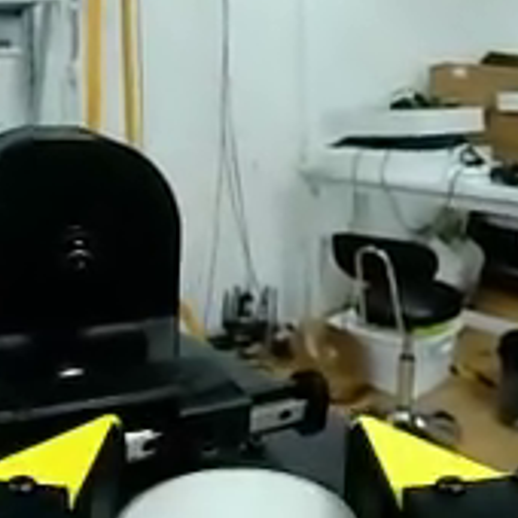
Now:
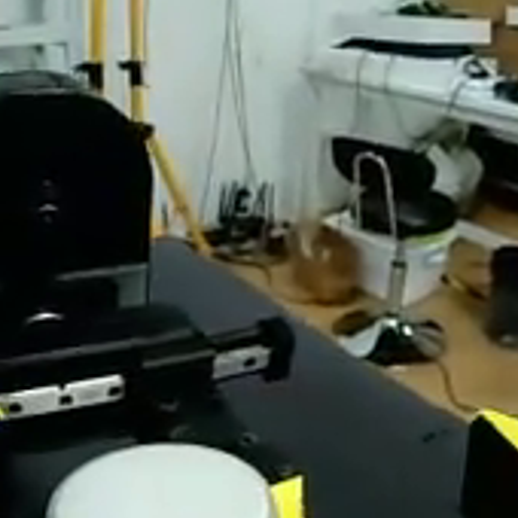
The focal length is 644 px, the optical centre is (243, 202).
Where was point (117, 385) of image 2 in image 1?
[151, 439]
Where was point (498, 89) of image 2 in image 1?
[494, 175]
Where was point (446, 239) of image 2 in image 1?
[452, 328]
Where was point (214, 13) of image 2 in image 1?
[209, 119]
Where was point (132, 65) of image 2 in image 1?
hidden
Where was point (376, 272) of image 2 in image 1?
[384, 368]
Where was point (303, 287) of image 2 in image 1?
hidden
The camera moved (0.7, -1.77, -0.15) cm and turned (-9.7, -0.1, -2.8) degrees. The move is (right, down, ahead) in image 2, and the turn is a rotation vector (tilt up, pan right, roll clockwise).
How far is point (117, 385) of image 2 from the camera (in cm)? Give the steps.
Match in image 1: (151, 439)
Lens distortion: too large to triangulate
Depth ≈ 17.3 cm
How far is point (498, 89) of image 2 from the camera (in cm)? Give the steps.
Match in image 1: (494, 175)
Lens distortion: too large to triangulate
Depth ≈ 194.2 cm
